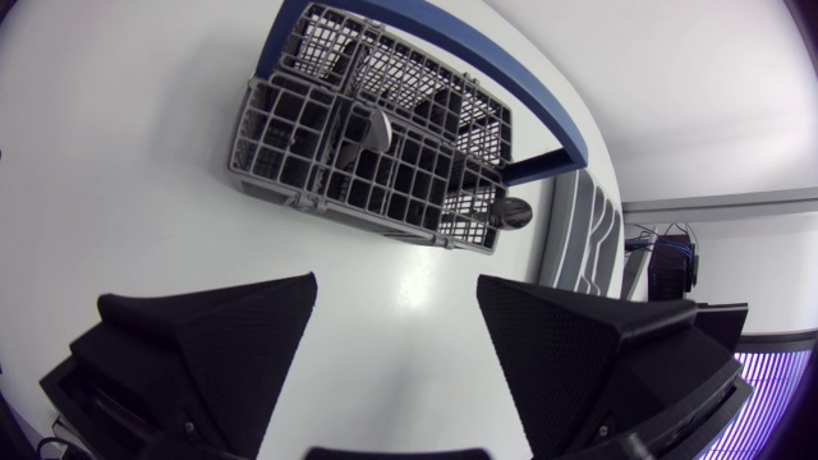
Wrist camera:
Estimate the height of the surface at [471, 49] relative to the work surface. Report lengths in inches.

Roughly 8.6 in.

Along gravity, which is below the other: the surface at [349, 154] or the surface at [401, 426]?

The surface at [401, 426].

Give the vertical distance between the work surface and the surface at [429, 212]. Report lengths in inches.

Roughly 4.5 in.

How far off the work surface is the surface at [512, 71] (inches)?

Roughly 8.6 in.

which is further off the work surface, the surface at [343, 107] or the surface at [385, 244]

The surface at [343, 107].

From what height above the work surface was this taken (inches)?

Roughly 11.5 in.

